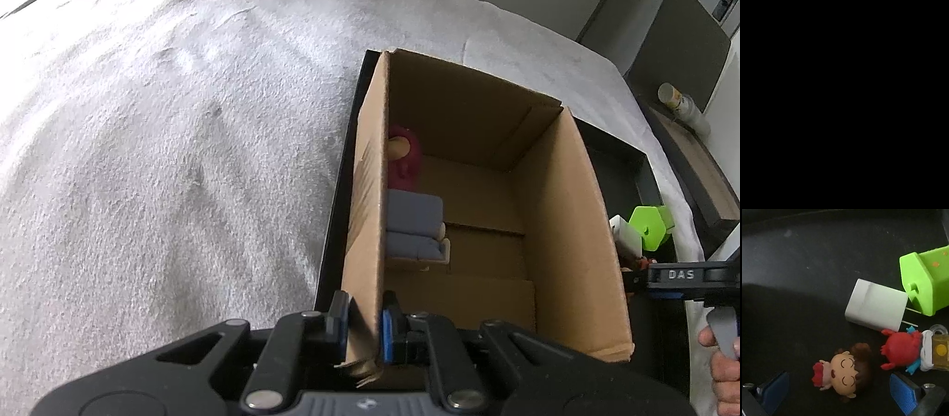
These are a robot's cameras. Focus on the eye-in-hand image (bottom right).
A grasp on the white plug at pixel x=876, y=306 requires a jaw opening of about 2 inches.
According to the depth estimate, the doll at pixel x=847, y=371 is 6 inches from the camera.
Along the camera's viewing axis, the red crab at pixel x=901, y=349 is 6 inches out.
